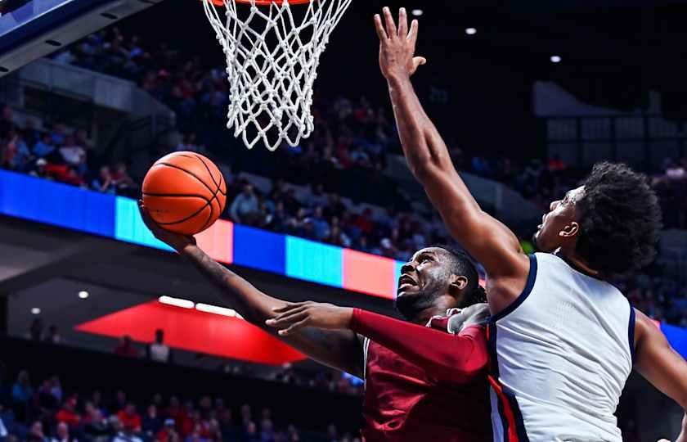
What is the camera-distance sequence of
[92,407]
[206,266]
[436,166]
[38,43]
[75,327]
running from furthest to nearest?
[75,327], [92,407], [38,43], [206,266], [436,166]

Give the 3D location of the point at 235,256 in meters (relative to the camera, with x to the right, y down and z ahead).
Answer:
(-1.25, 0.41, 14.26)

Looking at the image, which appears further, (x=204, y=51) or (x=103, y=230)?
(x=204, y=51)

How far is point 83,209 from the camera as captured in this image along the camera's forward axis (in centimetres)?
1341

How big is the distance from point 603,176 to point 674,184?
2050 centimetres

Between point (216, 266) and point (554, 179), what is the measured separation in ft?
66.8

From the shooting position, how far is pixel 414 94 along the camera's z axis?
125 inches

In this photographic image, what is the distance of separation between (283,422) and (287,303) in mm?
12795

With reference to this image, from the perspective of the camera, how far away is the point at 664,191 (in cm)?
2256

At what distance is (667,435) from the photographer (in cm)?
1822

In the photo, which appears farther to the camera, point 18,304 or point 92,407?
point 18,304

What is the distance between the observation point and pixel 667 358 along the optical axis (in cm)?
314

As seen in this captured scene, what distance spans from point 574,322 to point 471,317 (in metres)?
0.37

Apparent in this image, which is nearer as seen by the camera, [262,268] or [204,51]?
[262,268]

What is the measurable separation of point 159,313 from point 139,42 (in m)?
4.25

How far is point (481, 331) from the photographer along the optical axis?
3135 mm

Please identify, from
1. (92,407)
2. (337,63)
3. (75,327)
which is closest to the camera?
(92,407)

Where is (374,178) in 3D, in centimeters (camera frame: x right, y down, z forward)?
(50, -66, 1948)

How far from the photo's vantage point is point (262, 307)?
356cm

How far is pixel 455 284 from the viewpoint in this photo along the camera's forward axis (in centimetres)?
371

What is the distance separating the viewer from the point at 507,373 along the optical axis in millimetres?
3014

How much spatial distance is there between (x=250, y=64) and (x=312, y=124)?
0.38 meters

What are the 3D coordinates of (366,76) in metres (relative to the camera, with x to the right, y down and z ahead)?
(0.43, -2.67, 22.81)
